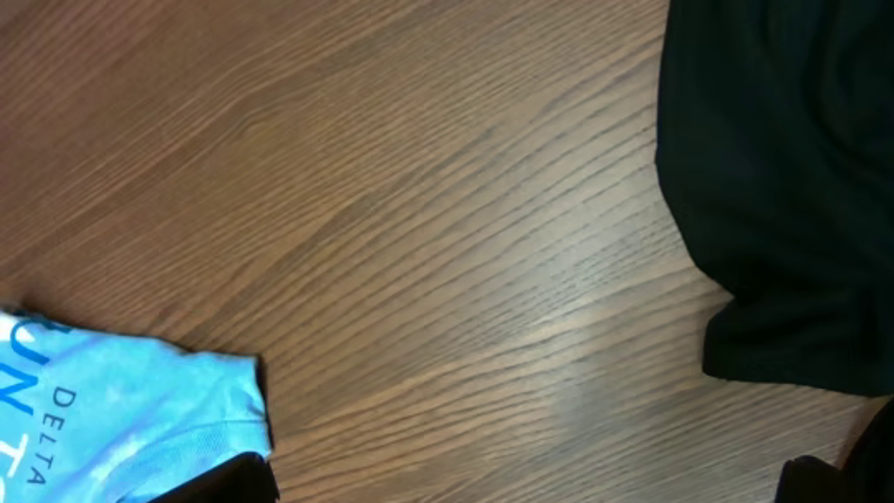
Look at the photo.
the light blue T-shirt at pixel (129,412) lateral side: Left.
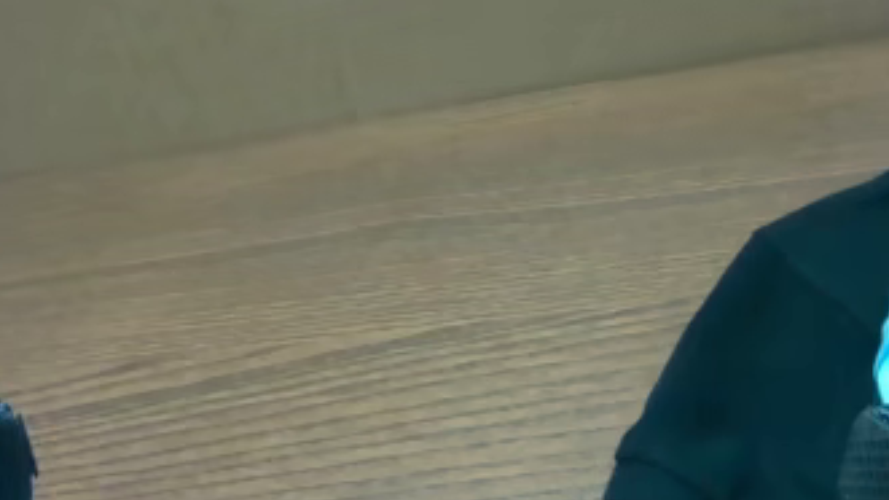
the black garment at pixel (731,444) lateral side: Right.
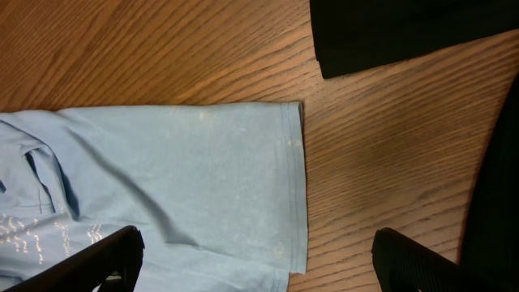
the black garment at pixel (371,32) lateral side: Right.
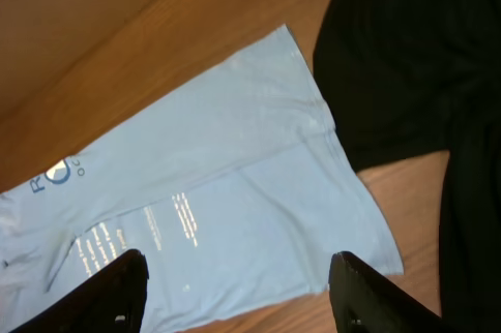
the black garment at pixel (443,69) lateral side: Right.
